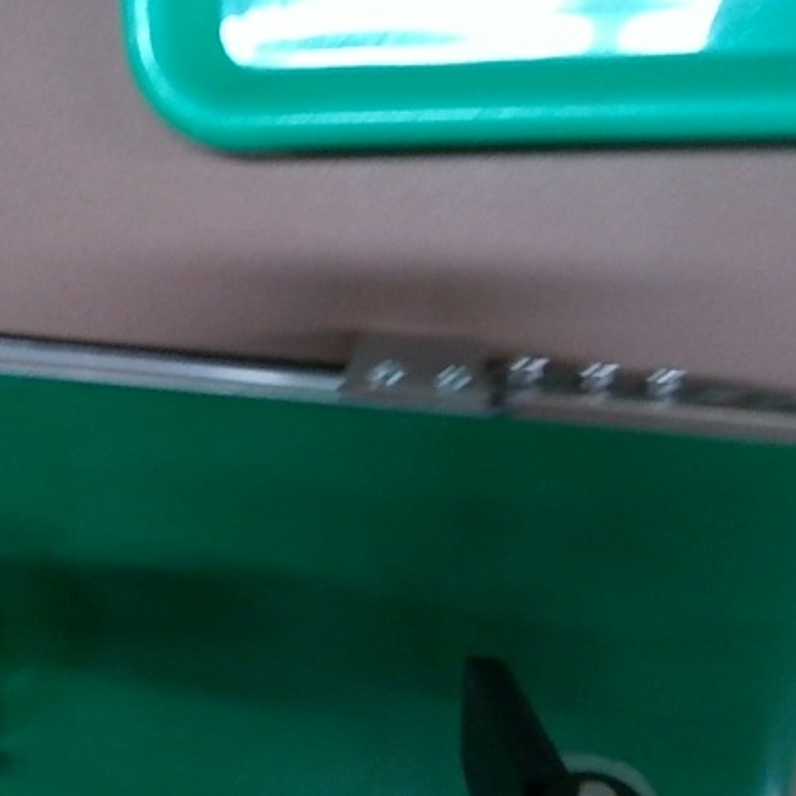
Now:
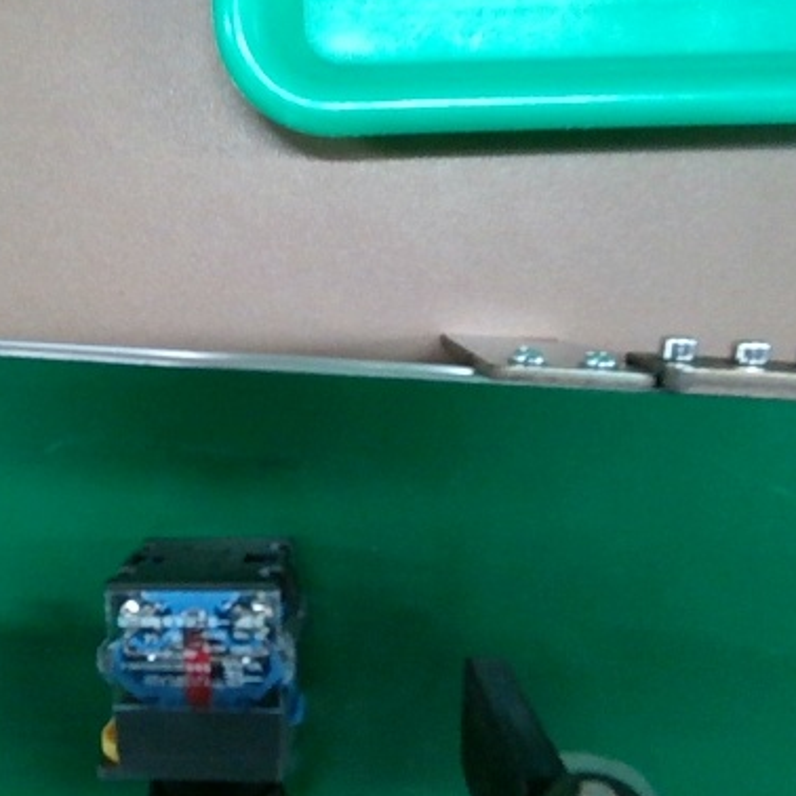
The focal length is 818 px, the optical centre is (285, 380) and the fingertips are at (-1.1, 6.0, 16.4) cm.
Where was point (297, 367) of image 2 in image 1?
[168, 381]
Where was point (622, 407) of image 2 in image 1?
[457, 428]
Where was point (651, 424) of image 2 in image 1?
[484, 444]
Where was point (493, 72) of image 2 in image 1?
[397, 84]
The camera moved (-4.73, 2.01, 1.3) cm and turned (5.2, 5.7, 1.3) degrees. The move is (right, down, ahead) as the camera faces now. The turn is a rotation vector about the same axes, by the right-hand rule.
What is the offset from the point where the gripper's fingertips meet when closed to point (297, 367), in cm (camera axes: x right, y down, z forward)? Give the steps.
Match in image 1: (168, 381)
Lens distortion: small
Without the rotation = (168, 381) rotated by (-5.2, -5.7, -1.3) degrees = (84, 460)
Shift in x = 84 - 297 = -213 px
Pixels from centre = 84 - 285 = -201 px
Depth = (focal length * move right - pixels from centre * move ahead) / shift = (818 * (-4.73) - (-201) * 1.3) / (-213) = (-3869.14 - (-261.3)) / (-213) = -3607.84 / (-213) = 16.9 cm
Right of the camera = (x - centre x) * depth / focal length = (297 - 285) * 16.9 / 818 = 0.2 cm
Down from the camera = (y - centre y) * depth / focal length = (367 - 380) * 16.9 / 818 = -0.3 cm
Offset = (right, down, depth) - fingertips = (0.2, -0.3, 16.9) - (-1.1, 6.0, 16.4) = (1.3, -6.3, 0.5) cm
If I closed now, would that point be between the fingertips? no
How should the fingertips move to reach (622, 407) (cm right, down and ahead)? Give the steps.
Match in image 1: (457, 428)
Lens distortion: small
Without the rotation = (457, 428) rotated by (-5.2, -5.7, -1.3) degrees = (377, 499)
Shift in x = 377 - 622 = -245 px
Pixels from centre = 377 - 285 = 92 px
Depth = (focal length * move right - pixels from centre * move ahead) / shift = (818 * (-4.73) - 92 * 1.3) / (-245) = (-3869.14 - 119.6) / (-245) = -3988.74 / (-245) = 16.3 cm
Right of the camera = (x - centre x) * depth / focal length = (622 - 285) * 16.3 / 818 = 6.7 cm
Down from the camera = (y - centre y) * depth / focal length = (407 - 380) * 16.3 / 818 = 0.5 cm
Offset = (right, down, depth) - fingertips = (6.7, 0.5, 16.3) - (-1.1, 6.0, 16.4) = (7.8, -5.5, -0.1) cm
If I closed now, would that point be between the fingertips? no
